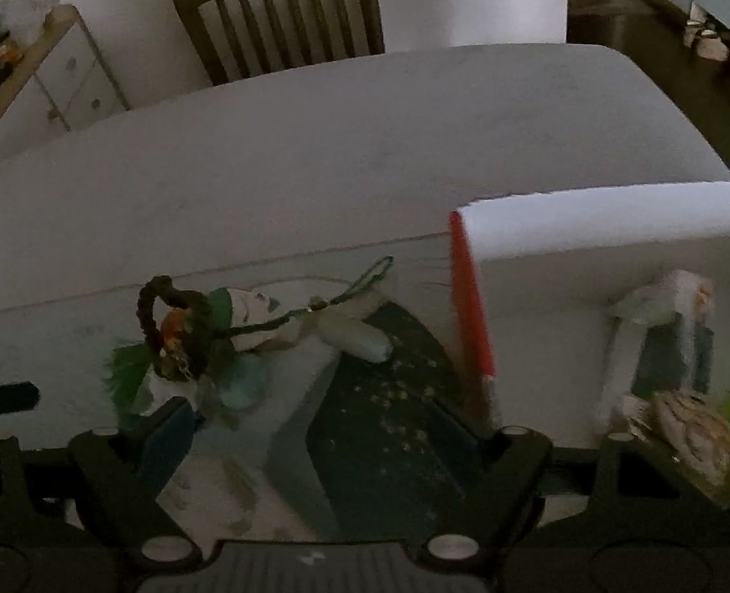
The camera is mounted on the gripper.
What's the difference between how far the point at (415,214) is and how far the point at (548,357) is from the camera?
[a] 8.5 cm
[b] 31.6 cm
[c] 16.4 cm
[a]
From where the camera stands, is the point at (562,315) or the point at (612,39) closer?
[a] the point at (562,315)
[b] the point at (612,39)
[a]
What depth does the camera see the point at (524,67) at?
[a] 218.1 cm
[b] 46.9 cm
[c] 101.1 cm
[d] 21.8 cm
[b]
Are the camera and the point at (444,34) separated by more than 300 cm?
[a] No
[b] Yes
[a]
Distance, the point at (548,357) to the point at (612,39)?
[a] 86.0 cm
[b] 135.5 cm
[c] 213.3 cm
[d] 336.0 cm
[c]
